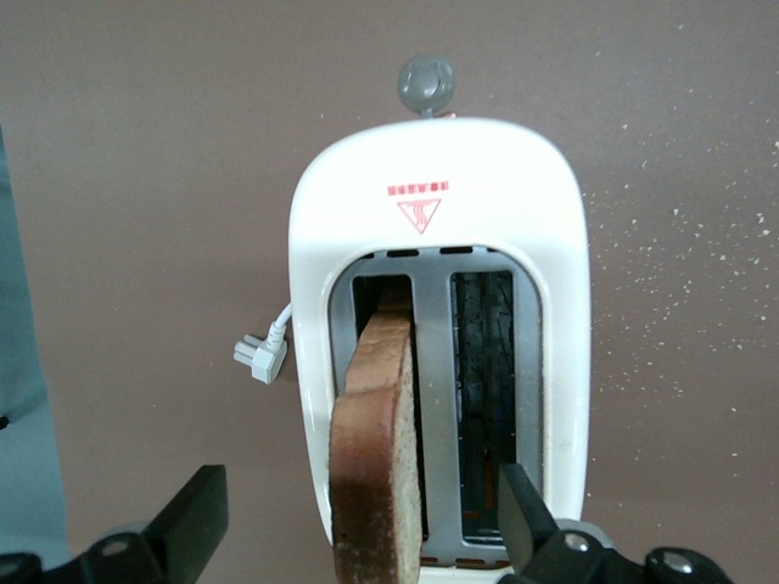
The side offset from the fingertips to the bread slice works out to 5 mm right.
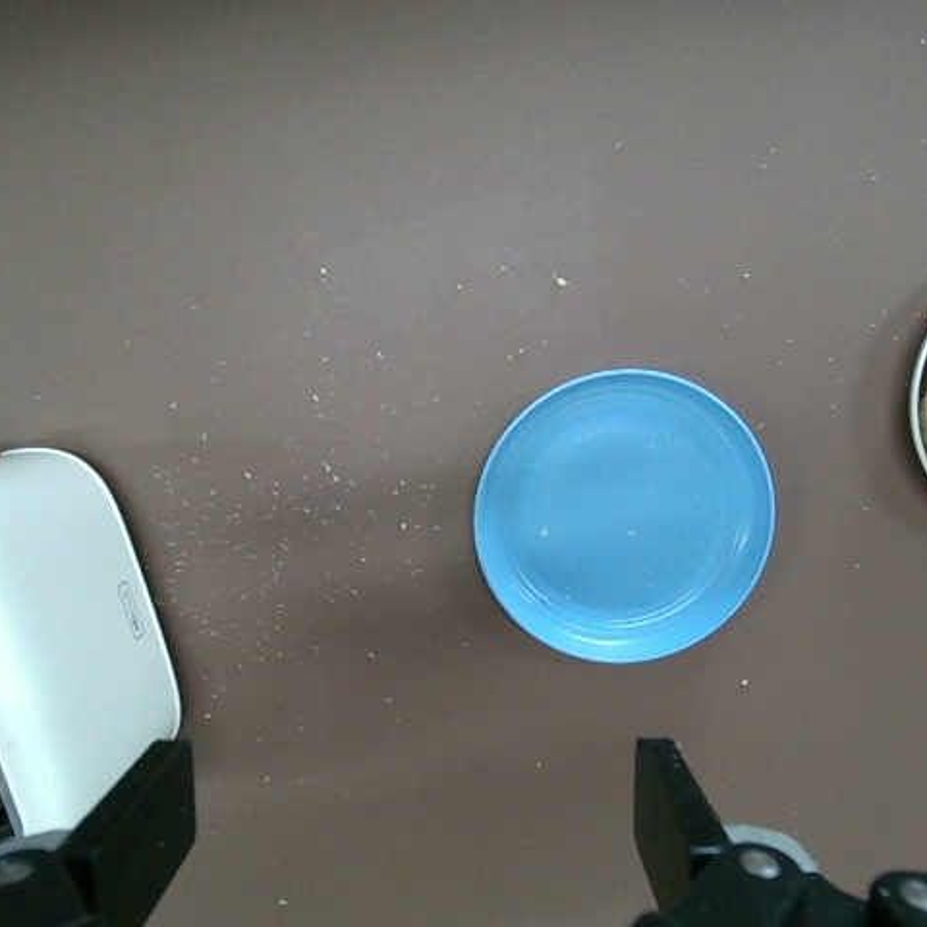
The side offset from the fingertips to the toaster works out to 215 mm left.
